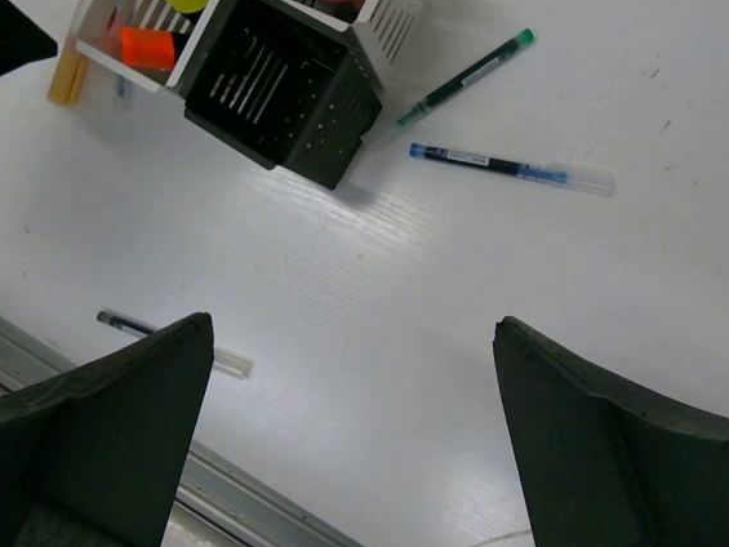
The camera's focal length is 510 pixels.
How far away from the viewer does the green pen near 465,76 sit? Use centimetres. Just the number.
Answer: 36.0
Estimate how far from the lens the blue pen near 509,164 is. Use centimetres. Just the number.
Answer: 35.3
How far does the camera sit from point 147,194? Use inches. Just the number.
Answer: 16.7
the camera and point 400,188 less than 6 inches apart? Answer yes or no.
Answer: No.
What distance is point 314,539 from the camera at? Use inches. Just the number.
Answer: 15.7
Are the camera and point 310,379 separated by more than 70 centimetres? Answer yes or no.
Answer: No.
